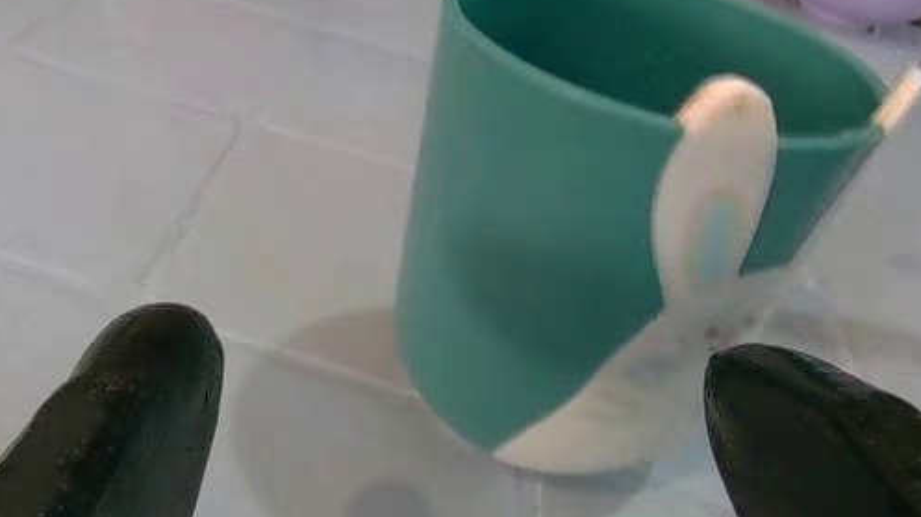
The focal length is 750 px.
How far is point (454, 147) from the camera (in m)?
0.13
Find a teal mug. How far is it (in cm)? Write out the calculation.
Position in the image: (553, 341)
Edge pixels: (414, 192), (793, 253)
Size in the image = √((793 − 414)² + (253 − 192)²) = 384 px
True size ≈ 7.1 cm
Depth = focal length × true size ÷ size in the image = 750 × 7.1 ÷ 384 = 13.9 cm
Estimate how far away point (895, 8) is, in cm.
53.0
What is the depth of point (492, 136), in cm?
12.4
